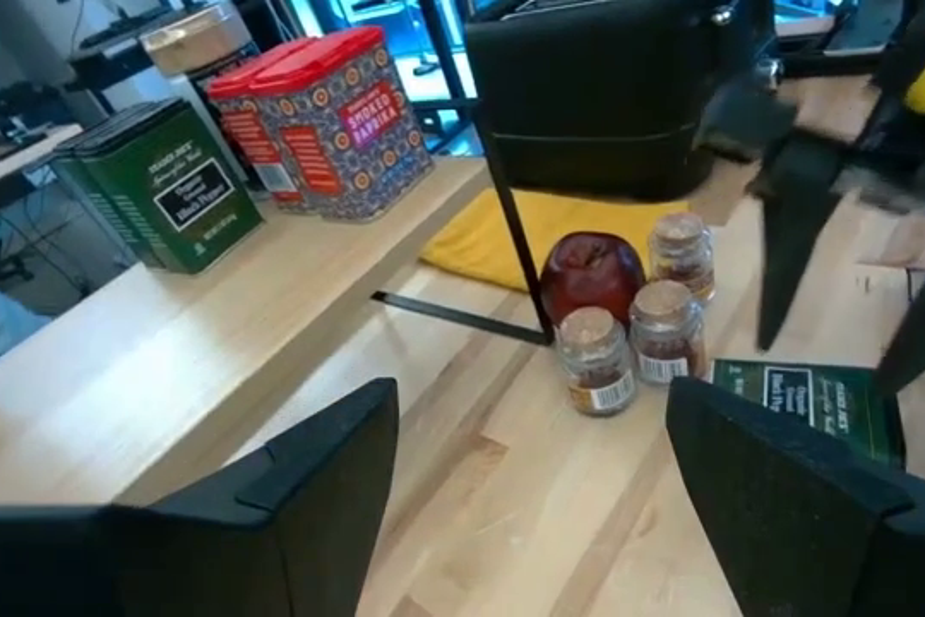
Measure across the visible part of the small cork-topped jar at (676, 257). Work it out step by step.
Real span ≈ 3.8 cm
Edge pixels: (651, 257), (711, 257)
Span in the image = 711 − 651 = 60 px
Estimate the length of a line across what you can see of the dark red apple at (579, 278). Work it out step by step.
Real span ≈ 6.3 cm
Edge pixels: (542, 278), (644, 278)
Span in the image = 644 − 542 = 102 px
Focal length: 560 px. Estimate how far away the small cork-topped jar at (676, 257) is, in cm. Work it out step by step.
Distance from the camera = focal length × real span ÷ span in the image = 560 × 3.8 ÷ 60 = 35.5 cm
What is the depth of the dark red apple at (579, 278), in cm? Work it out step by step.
Distance from the camera = focal length × real span ÷ span in the image = 560 × 6.3 ÷ 102 = 34.6 cm
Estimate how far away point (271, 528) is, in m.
0.058
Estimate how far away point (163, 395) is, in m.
0.234
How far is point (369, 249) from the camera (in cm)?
27.8
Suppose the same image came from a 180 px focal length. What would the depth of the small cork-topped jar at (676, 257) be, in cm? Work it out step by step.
Distance from the camera = focal length × real span ÷ span in the image = 180 × 3.8 ÷ 60 = 11.4 cm
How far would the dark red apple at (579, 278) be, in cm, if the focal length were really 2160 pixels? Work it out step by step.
Distance from the camera = focal length × real span ÷ span in the image = 2160 × 6.3 ÷ 102 = 133.4 cm
